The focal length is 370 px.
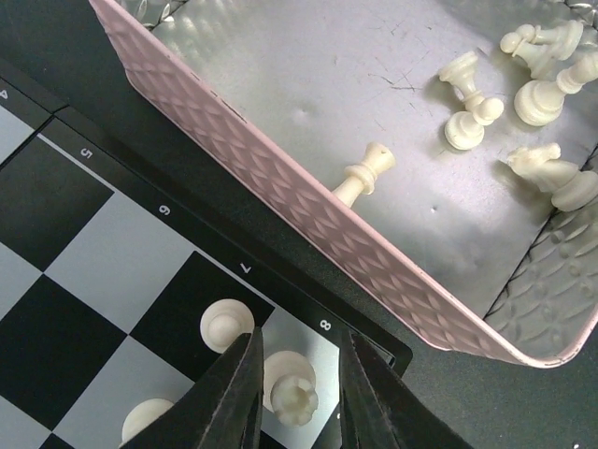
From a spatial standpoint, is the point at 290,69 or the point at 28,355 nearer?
the point at 28,355

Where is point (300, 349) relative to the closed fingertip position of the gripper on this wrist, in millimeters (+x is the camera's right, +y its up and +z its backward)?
(-1, -5, -18)

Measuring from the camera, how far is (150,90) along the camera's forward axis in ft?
0.410

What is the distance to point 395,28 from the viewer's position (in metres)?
0.159

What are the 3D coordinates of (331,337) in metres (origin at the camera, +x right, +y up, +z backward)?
(0.010, -0.035, -0.116)

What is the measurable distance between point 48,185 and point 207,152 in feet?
0.172

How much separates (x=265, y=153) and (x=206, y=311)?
0.163 ft

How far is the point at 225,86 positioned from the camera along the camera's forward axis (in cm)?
14.2

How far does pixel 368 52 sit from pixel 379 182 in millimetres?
58

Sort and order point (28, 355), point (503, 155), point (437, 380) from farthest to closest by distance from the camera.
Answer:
point (503, 155) > point (437, 380) > point (28, 355)

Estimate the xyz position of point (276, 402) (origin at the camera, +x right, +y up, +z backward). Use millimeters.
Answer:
(-7, -49, -102)

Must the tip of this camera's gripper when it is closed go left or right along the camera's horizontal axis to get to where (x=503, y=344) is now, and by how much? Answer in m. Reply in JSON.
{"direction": "right", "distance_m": 0.049}

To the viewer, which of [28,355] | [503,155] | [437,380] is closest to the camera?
[28,355]

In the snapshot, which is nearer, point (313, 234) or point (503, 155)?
point (313, 234)

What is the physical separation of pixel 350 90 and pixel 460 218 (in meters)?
0.068

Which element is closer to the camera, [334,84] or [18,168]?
[18,168]

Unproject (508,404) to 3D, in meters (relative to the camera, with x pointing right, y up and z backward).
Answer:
(0.078, -0.066, -0.135)

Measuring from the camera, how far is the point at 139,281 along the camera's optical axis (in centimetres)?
11.1

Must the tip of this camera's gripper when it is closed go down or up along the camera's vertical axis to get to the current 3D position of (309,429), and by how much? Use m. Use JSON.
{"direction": "down", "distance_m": 0.028}

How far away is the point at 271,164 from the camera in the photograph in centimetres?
9.8

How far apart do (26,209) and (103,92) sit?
53mm

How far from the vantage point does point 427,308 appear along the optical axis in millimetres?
103

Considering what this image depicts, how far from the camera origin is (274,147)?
0.090 metres

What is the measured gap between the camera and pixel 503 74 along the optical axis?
0.161m

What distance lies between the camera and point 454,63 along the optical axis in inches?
5.70

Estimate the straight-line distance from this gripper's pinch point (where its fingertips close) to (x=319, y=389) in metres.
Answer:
0.024

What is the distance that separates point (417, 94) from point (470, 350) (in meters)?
0.103
